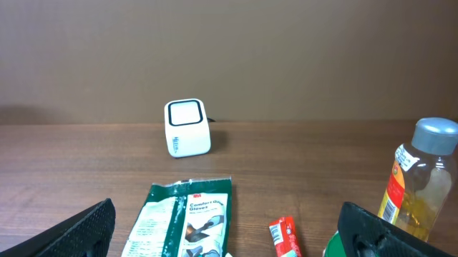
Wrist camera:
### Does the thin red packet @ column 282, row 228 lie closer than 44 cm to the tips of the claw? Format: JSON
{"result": true}

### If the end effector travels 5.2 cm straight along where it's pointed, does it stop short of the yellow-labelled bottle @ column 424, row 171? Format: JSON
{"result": true}

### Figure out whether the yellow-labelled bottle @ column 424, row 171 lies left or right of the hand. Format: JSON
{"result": "right"}

